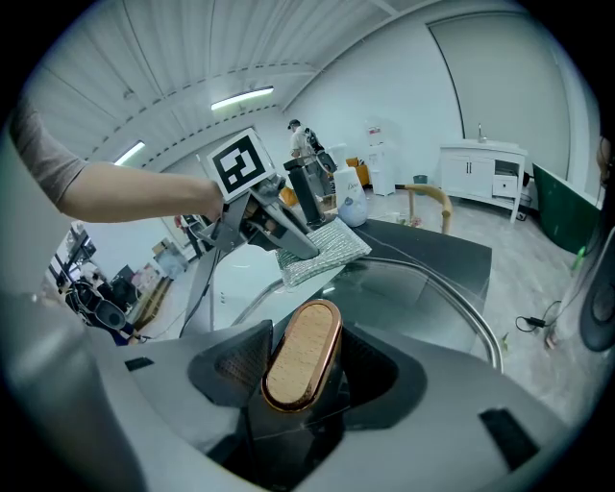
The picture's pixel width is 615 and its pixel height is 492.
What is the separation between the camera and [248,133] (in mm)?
127

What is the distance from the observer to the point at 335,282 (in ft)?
0.685

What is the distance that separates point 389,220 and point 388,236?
172.3 centimetres

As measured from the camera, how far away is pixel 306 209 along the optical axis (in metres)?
0.404

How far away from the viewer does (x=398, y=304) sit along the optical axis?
144 millimetres

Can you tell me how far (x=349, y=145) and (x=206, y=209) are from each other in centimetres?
342.7

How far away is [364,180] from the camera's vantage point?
276.0 centimetres

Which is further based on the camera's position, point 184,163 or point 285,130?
point 285,130

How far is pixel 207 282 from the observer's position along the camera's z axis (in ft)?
1.241

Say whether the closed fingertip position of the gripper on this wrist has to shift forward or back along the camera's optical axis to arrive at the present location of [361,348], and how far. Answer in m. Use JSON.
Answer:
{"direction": "back", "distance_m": 0.033}

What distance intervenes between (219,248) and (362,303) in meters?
0.215

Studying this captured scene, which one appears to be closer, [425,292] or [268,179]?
[425,292]

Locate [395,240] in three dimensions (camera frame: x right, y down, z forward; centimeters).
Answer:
(15.2, -1.8, 22.9)

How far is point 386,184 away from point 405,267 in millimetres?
2683

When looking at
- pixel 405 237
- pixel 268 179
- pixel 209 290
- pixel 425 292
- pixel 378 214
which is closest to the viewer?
pixel 425 292

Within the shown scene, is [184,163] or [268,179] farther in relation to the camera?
[184,163]

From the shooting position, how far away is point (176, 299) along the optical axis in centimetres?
210.3

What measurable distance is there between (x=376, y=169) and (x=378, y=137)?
0.534 metres

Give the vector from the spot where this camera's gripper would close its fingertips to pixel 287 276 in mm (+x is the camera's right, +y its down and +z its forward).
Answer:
(-22, -17, 99)

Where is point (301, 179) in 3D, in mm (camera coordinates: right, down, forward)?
(-17, -188, 355)

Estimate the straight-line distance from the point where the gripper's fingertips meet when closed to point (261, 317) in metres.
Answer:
0.123

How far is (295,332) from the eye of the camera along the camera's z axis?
0.336 ft

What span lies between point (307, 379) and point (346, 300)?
0.115 metres

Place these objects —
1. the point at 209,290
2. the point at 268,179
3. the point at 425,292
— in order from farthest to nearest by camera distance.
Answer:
the point at 209,290 > the point at 268,179 > the point at 425,292

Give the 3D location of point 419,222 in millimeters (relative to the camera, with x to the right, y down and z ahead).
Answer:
(581, -149, 637)

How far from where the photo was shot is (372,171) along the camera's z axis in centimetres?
227.4

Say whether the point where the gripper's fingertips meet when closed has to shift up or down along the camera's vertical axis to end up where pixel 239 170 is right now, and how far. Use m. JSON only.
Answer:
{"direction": "up", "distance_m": 0.141}
